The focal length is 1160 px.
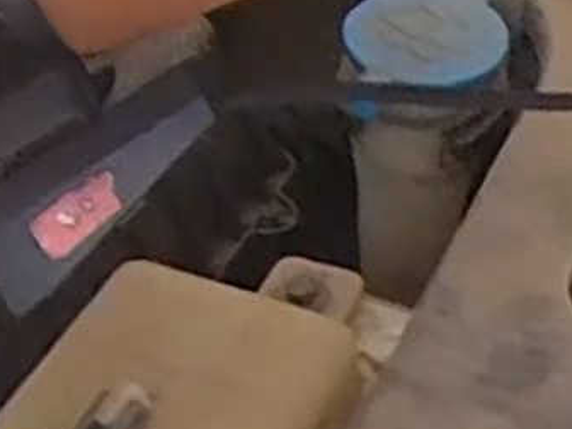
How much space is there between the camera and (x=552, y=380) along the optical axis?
0.977ft

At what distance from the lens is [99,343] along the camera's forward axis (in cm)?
33.5

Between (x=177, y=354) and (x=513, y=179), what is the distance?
0.371ft

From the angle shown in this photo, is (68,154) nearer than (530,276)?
Yes

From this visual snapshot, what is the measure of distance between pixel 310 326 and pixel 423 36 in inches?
4.86

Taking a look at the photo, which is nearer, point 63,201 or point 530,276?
point 63,201

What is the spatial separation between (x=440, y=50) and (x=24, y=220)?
0.625ft

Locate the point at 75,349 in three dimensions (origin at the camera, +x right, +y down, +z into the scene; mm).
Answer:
(-60, 39, 334)

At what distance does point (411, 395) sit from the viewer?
11.70 inches

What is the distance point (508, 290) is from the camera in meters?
0.319

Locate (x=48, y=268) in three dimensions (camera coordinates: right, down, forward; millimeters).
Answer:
(-55, 12, 267)

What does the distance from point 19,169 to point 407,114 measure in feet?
0.582

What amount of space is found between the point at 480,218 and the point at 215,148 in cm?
26.5

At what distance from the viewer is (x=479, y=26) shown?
41.4 centimetres

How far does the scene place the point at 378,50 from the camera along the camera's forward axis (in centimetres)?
40.2

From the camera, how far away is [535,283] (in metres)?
0.322

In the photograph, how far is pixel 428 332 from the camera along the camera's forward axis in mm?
312

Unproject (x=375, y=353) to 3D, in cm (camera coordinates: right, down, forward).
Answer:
(2.9, 4.5, 37.4)

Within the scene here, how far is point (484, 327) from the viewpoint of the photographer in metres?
0.310
